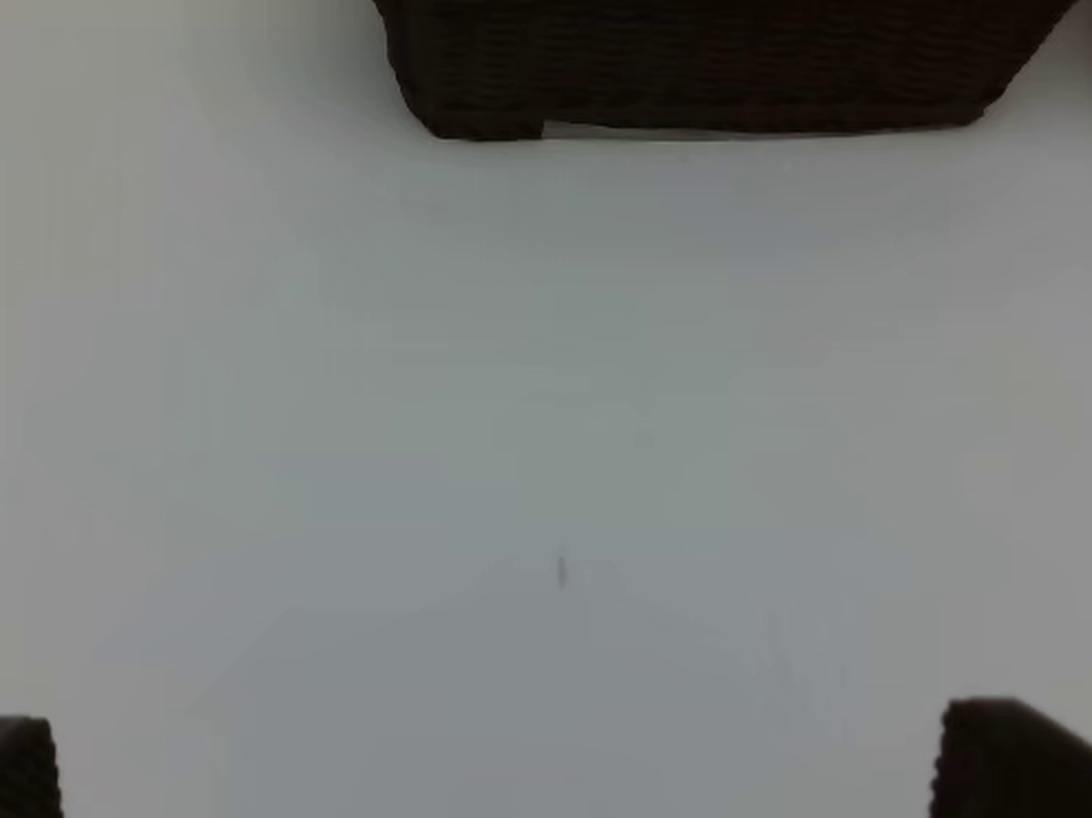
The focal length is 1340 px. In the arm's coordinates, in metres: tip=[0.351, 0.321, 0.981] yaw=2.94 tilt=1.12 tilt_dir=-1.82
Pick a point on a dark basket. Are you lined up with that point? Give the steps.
Dark basket: at (715, 40)
Going straight down, the gripper lands: below the image
Gap right in the image ≈ 0.107 m
Gap up in the image ≈ 0.363 m
Image right, in the arm's axes = (cos(yaw), sin(yaw)) = (cos(2.94), sin(2.94)) = (-0.980, 0.200)
Image up, in the arm's axes = (-sin(yaw), cos(yaw)) = (-0.200, -0.980)
Move = gap right * image right + gap up * image up = 0.107 * (-0.980, 0.200) + 0.363 * (-0.200, -0.980) = (-0.177, -0.334) m
Goal = tip + move = (0.351, 0.321) + (-0.177, -0.334) = (0.174, -0.013) m
Length of the move = sqrt((-0.177)^2 + (-0.334)^2) = 0.378 m
Lined up (within 0.02 m)? 0.378 >= 0.02, so no
